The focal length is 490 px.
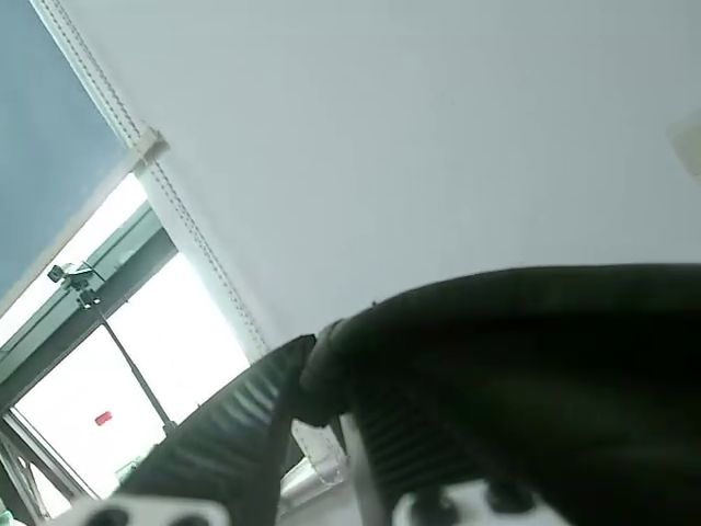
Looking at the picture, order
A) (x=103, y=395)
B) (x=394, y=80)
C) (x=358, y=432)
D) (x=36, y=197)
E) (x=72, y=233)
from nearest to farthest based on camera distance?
(x=358, y=432) → (x=394, y=80) → (x=72, y=233) → (x=36, y=197) → (x=103, y=395)

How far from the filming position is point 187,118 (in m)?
0.679

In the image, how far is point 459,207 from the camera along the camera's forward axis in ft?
1.928

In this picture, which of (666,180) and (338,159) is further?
(338,159)

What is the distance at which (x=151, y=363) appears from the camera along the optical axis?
99.4 centimetres

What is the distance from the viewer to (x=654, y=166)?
0.521 m

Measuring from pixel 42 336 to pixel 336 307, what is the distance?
2.530ft

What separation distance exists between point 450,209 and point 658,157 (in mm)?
220

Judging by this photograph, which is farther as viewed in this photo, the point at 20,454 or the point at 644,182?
the point at 20,454

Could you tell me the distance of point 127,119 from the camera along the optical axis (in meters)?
0.702

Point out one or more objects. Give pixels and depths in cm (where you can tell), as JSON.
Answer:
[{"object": "large window", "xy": [208, 328]}, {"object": "lamp pole", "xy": [147, 388], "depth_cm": 100.3}, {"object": "roller blind", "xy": [43, 132], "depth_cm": 86.5}]

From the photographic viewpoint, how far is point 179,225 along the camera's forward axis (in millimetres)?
702

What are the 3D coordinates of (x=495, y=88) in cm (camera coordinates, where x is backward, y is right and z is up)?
(-55.7, 16.5, 19.7)

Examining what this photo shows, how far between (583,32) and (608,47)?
3.1cm

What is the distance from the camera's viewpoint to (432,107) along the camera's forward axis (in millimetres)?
581

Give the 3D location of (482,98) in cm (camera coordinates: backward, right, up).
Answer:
(-56.3, 15.2, 18.9)

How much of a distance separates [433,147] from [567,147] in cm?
14.7

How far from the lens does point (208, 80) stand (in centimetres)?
66.3
